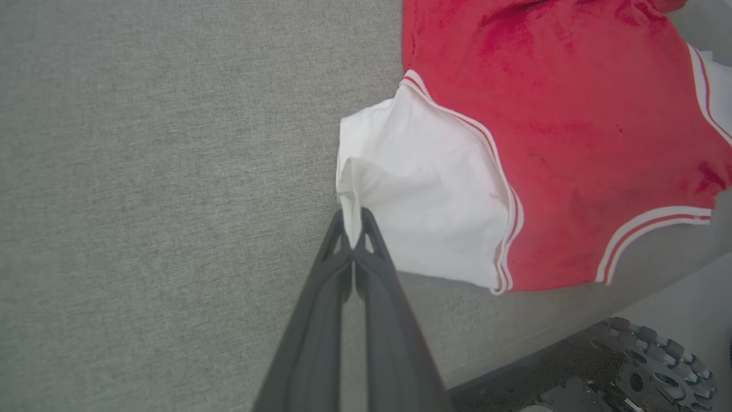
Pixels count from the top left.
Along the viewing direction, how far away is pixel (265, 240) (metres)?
The depth of pixel (265, 240) is 0.163 metres.
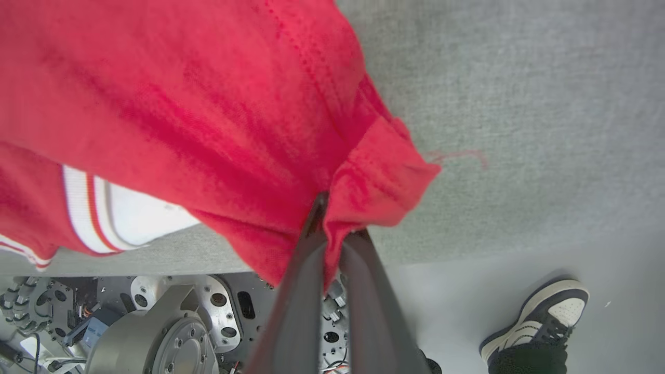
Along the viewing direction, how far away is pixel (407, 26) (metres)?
The depth of pixel (407, 26) is 0.088 metres.
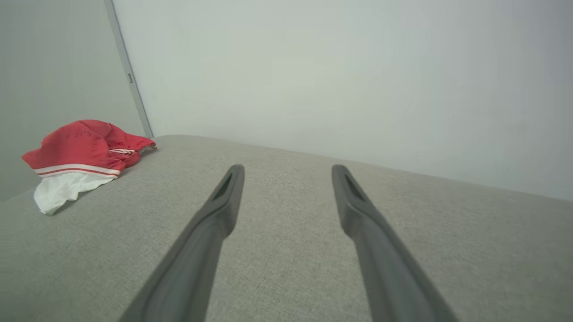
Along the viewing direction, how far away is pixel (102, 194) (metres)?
The depth of pixel (102, 194) is 0.365 metres.
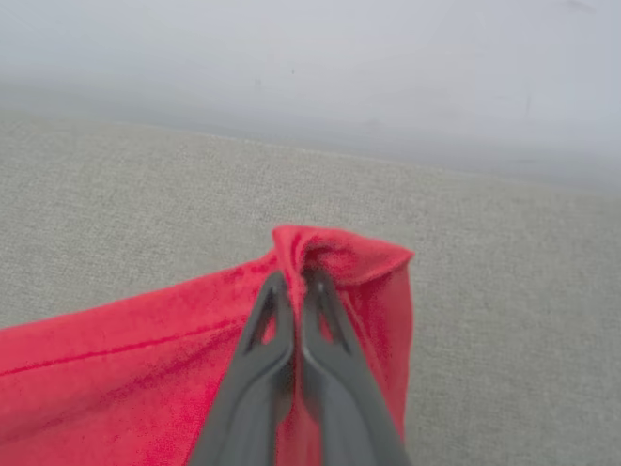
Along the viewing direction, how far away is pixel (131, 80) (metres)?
The depth of pixel (131, 80) is 0.526 metres.
